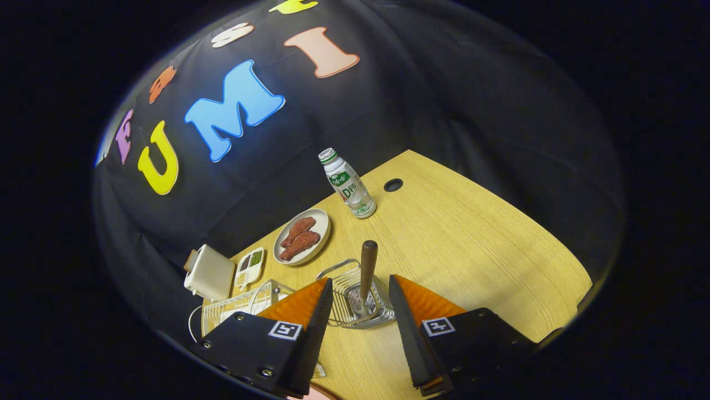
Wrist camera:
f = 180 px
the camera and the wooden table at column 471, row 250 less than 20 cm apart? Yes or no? No
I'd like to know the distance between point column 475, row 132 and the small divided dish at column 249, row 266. 92 cm
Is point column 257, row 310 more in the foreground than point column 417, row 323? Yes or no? No
